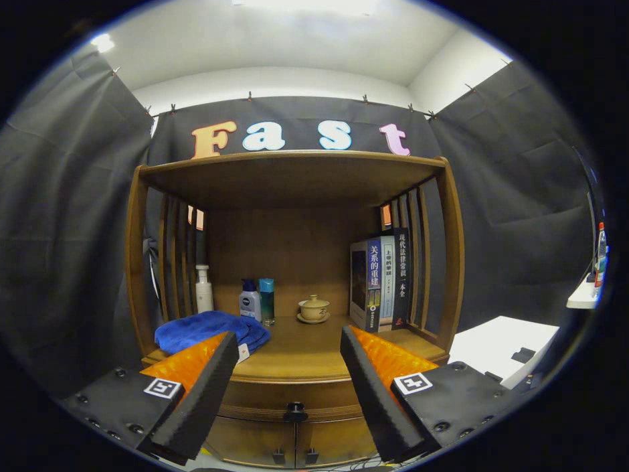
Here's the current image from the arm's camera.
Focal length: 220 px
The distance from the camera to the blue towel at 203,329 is 339 mm.
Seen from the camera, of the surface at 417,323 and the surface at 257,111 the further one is the surface at 257,111.
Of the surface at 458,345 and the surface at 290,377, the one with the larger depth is the surface at 458,345.
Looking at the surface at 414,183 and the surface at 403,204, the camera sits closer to the surface at 414,183.
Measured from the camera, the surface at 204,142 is 1170 mm away.
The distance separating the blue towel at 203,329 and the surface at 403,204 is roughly 574 mm.
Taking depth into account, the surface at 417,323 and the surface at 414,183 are 370 mm apart.
